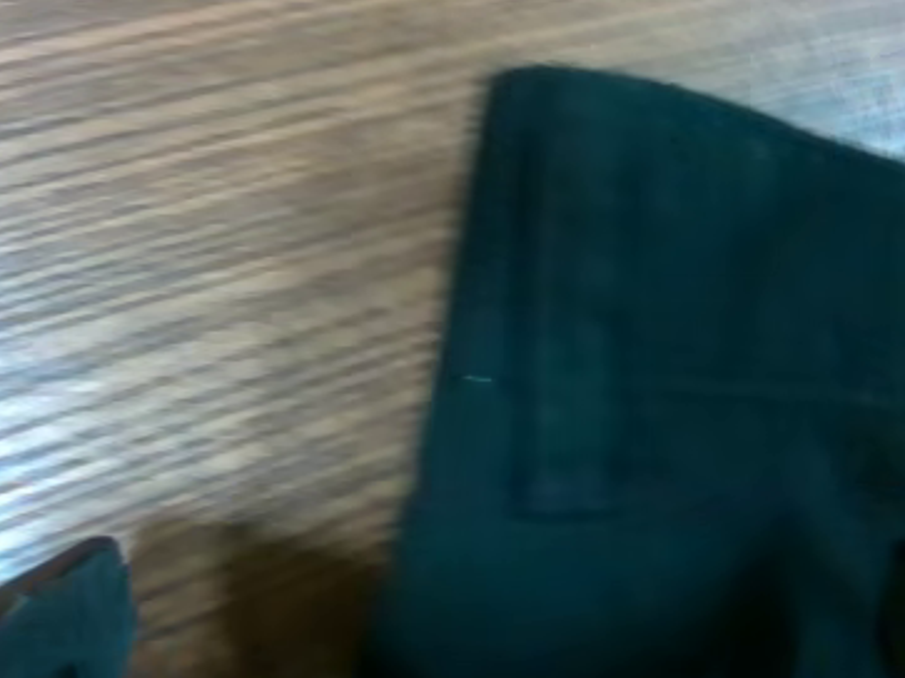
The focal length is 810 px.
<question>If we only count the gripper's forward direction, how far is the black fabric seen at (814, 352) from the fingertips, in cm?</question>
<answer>4.2 centimeters</answer>
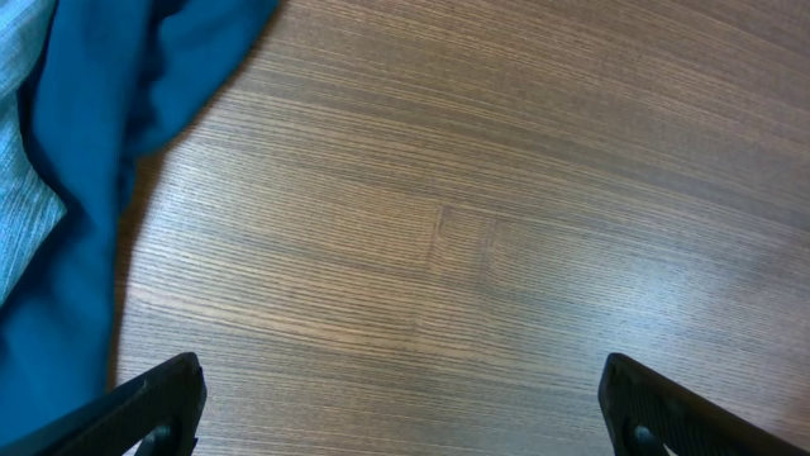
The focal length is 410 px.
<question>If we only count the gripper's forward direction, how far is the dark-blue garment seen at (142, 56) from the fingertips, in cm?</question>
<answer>15.6 centimeters</answer>
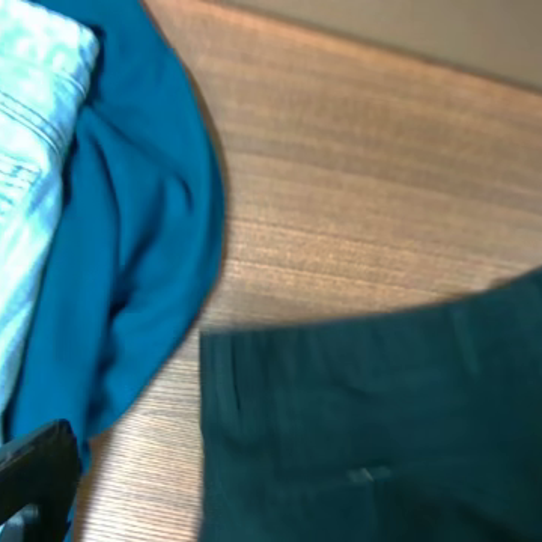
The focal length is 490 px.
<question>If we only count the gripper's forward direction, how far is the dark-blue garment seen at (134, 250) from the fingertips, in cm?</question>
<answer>19.5 centimeters</answer>
